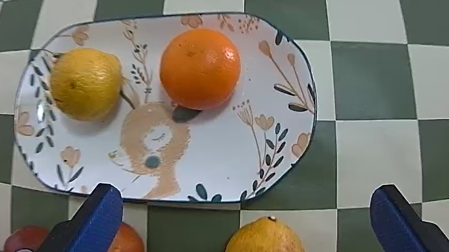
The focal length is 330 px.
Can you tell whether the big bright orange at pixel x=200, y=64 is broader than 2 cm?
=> yes
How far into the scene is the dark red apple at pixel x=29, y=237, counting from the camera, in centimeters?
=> approximately 22.0 cm
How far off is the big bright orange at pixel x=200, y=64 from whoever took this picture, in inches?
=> approximately 9.5 in
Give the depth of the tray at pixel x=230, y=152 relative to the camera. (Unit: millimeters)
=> approximately 270 mm
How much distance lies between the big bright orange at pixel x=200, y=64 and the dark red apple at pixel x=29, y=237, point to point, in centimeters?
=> approximately 20.7 cm
